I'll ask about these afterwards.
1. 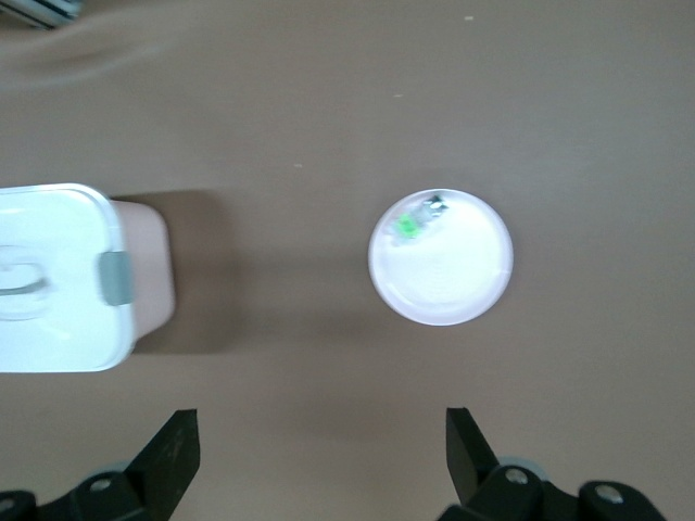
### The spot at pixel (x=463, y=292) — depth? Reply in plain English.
About 575 mm.

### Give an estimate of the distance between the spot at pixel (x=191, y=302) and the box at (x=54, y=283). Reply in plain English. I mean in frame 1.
Best guess: 189 mm.

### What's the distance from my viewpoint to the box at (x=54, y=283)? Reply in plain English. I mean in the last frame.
Maybe 525 mm.

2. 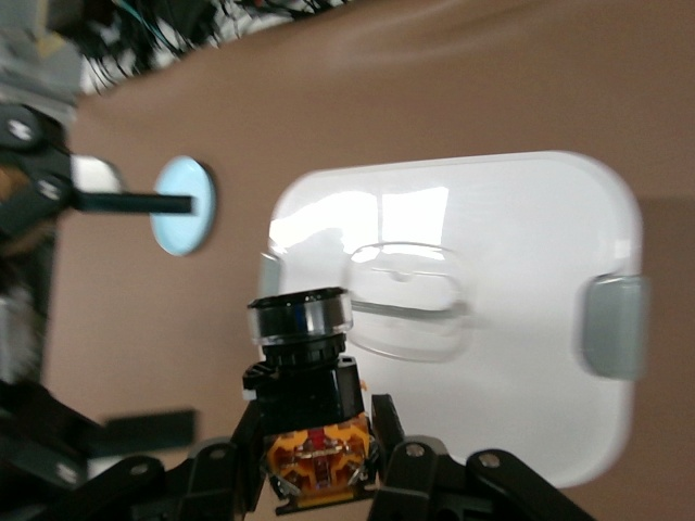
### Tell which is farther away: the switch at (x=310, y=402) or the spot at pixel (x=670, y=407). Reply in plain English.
Probably the spot at pixel (x=670, y=407).

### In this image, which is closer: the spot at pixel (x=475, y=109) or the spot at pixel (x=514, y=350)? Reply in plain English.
the spot at pixel (x=514, y=350)

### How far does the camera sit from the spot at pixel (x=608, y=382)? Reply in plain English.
Its depth is about 268 mm.

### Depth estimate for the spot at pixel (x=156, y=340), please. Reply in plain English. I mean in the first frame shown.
Its depth is about 686 mm.

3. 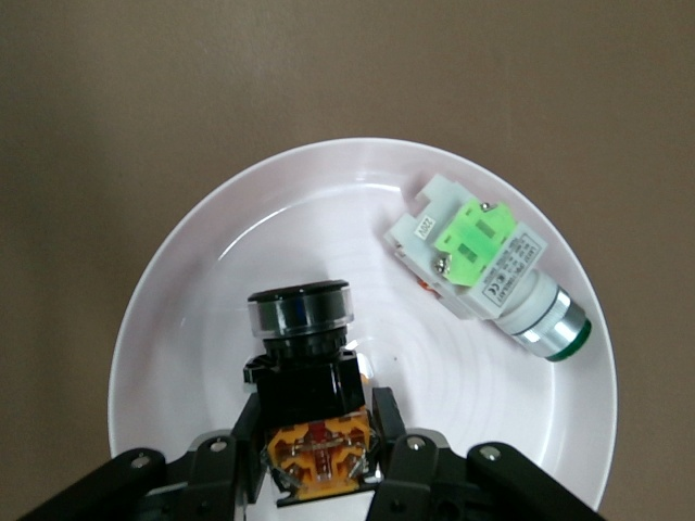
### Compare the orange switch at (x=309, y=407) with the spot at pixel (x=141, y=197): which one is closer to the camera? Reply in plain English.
The orange switch at (x=309, y=407), it seems.

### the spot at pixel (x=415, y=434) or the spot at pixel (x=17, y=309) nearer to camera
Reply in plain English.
The spot at pixel (x=415, y=434) is closest.

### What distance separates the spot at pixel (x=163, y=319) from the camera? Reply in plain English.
Maybe 154 mm.

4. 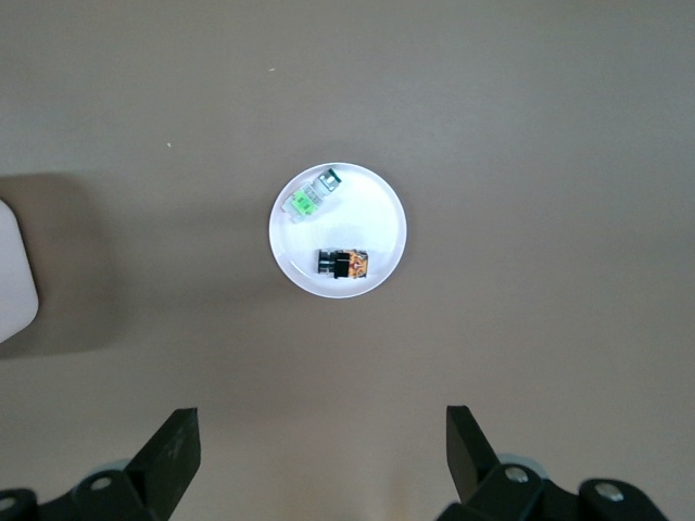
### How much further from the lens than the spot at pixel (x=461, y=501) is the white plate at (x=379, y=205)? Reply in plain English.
450 mm more distance.

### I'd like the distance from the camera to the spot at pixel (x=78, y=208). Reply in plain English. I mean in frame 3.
Approximately 160 mm.

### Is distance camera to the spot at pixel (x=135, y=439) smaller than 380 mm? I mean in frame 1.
no

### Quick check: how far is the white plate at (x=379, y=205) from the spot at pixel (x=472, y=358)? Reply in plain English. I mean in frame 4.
Approximately 271 mm.

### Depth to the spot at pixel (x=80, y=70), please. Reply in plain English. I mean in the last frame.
536 mm.

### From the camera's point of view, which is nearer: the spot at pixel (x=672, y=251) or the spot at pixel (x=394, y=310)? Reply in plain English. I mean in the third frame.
The spot at pixel (x=394, y=310) is closest.

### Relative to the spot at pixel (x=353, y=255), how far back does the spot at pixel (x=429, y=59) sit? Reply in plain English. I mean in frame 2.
Depth difference is 137 mm.

